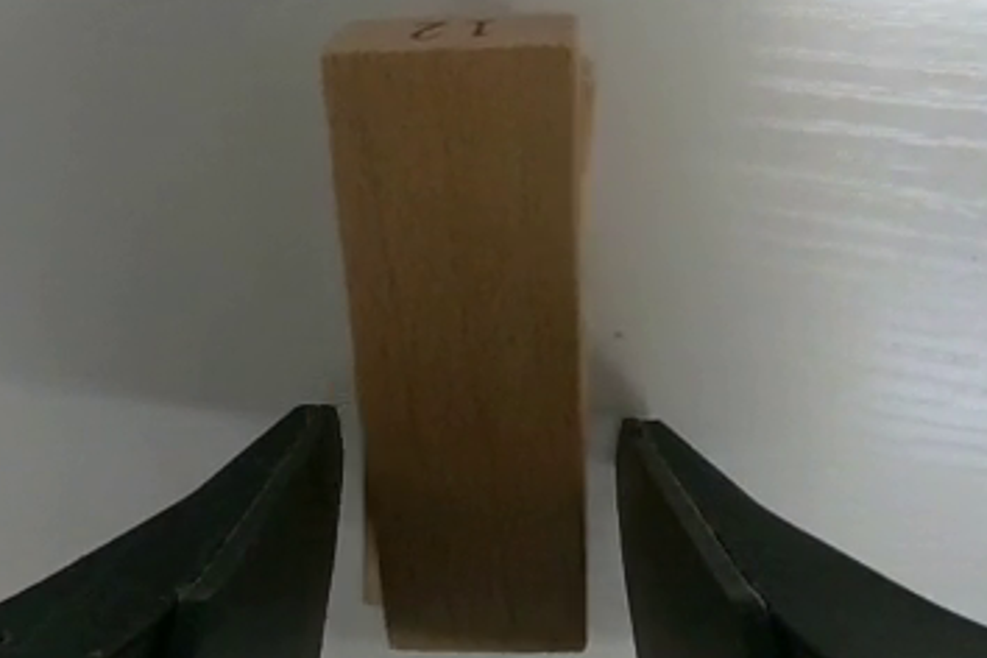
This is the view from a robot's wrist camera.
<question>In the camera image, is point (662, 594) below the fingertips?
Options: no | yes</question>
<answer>yes</answer>
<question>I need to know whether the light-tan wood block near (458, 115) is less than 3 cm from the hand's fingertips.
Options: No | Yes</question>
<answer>No</answer>
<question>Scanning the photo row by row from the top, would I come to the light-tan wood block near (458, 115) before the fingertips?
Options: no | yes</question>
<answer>yes</answer>
